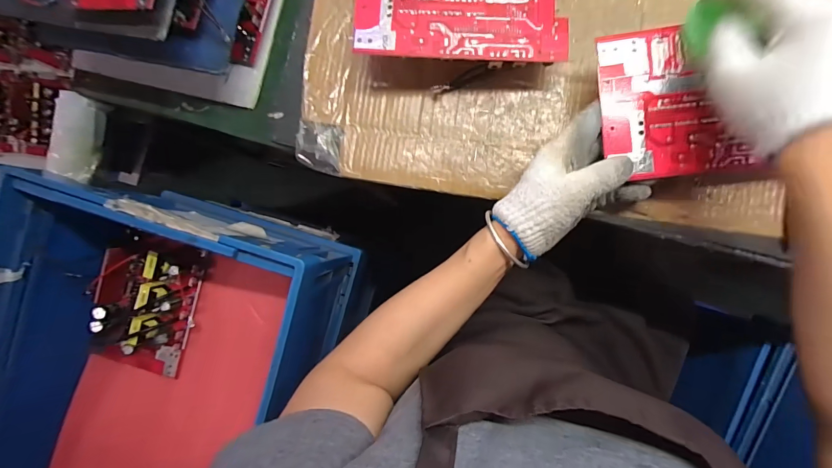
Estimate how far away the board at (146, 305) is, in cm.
46.6
